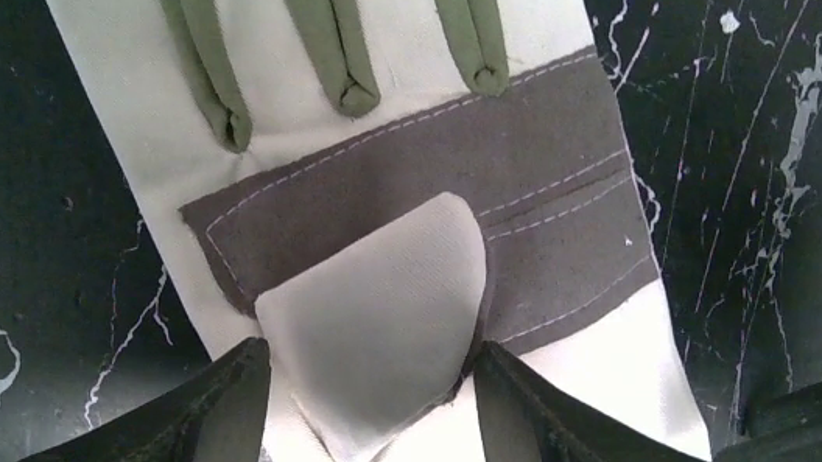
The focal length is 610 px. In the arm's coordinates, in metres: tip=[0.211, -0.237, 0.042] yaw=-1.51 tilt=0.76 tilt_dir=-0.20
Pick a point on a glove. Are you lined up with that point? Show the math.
Glove: at (481, 109)
Where the gripper would land if lowered straight down: (350, 330)
Offset right in the image ≈ 0.040 m
Offset up in the image ≈ 0.063 m
Image right, in the arm's axes = (cos(yaw), sin(yaw)) = (cos(-1.51), sin(-1.51)) = (0.061, -0.998)
Image up, in the arm's axes = (-sin(yaw), cos(yaw)) = (0.998, 0.061)
Move = offset right * image right + offset up * image up = 0.040 * (0.061, -0.998) + 0.063 * (0.998, 0.061) = (0.065, -0.036) m
Target = tip + move = (0.211, -0.237) + (0.065, -0.036) = (0.276, -0.273) m
Distance to move = sqrt(0.065^2 + (-0.036)^2) = 0.074 m
Lined up (within 0.02 m)? 0.074 >= 0.02, so no
